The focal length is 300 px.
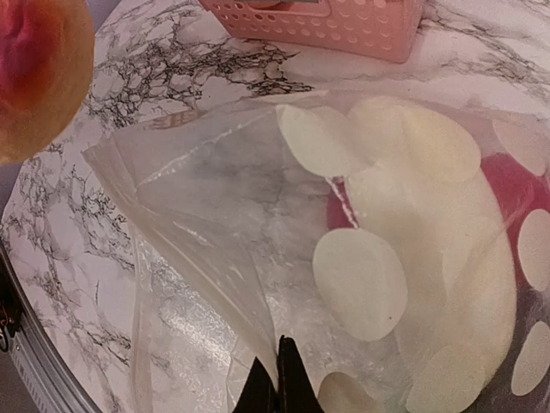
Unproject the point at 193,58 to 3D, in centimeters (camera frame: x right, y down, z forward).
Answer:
(-8.8, -17.3, 31.5)

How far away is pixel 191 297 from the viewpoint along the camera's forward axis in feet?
0.752

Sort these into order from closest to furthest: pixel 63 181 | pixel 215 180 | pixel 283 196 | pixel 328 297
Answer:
1. pixel 328 297
2. pixel 283 196
3. pixel 215 180
4. pixel 63 181

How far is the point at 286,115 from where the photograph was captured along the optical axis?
23.8 cm

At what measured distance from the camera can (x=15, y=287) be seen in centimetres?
36.2

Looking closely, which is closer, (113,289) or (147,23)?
(113,289)

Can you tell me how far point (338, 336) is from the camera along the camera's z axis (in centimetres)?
17.3

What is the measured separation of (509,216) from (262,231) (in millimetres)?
175

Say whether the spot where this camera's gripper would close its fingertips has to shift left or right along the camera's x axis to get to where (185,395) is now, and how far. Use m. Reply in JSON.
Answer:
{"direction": "left", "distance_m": 0.071}

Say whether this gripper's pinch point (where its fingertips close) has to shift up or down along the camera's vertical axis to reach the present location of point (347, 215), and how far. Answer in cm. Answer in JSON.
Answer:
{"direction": "up", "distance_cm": 4.4}

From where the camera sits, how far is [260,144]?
241 millimetres

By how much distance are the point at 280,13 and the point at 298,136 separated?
0.365 ft

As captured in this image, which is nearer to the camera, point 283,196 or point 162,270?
point 283,196

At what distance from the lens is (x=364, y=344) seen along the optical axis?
164mm

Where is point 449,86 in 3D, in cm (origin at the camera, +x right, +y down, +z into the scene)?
(14.5, -9.4, 19.5)

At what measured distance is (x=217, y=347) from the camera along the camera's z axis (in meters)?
0.209

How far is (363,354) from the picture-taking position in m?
0.161

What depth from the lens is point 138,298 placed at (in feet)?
0.817

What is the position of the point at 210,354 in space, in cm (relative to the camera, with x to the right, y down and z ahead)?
(-4.5, 11.8, 20.9)

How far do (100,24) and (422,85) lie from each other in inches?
25.68

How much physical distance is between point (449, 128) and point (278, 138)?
134 mm

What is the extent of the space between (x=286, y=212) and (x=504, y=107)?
19.6 cm

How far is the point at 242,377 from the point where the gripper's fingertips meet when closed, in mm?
127

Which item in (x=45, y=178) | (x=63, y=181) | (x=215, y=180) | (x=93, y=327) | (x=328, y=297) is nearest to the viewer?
(x=328, y=297)

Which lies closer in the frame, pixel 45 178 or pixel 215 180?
pixel 215 180

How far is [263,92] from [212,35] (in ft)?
0.432

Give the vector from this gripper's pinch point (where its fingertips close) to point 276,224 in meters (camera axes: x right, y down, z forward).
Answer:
(0.005, -0.037, 0.121)
